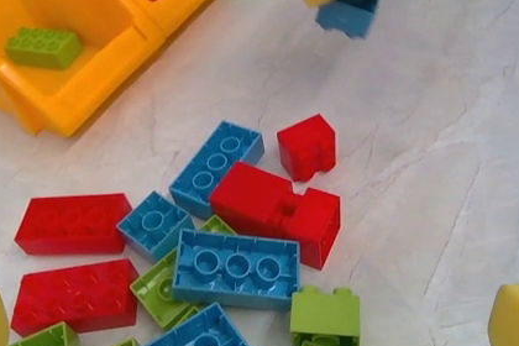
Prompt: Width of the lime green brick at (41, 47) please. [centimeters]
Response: 3.4 cm

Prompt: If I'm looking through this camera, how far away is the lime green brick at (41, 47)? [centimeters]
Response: 43.7 cm

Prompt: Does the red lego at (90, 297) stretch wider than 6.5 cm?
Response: no

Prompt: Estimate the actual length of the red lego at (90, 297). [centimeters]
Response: 6.3 cm

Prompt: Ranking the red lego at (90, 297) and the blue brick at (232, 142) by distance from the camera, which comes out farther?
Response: the blue brick

